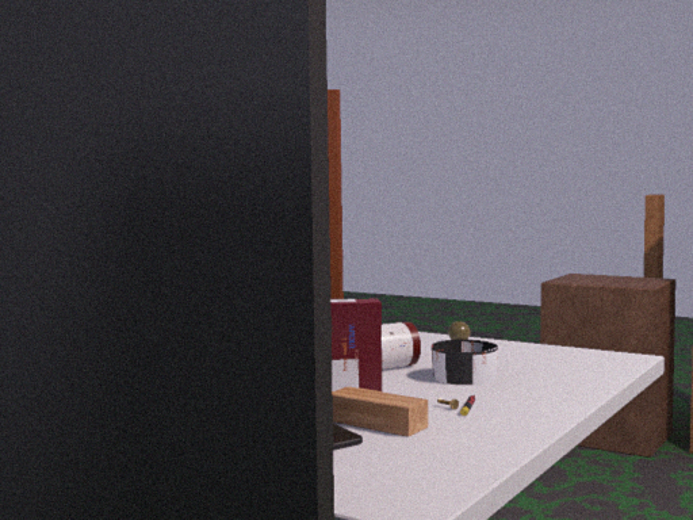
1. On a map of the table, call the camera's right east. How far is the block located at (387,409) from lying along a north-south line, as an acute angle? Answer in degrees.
54°
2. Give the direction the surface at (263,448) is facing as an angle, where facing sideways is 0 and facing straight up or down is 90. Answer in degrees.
0°
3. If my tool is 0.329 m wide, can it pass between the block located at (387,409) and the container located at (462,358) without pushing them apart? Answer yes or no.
No
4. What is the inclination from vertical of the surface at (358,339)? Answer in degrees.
0°
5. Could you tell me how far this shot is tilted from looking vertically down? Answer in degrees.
84°
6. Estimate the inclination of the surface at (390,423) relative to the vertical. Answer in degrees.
0°
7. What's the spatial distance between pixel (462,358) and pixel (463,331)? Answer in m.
0.296 m
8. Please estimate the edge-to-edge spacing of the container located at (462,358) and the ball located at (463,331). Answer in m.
0.195 m
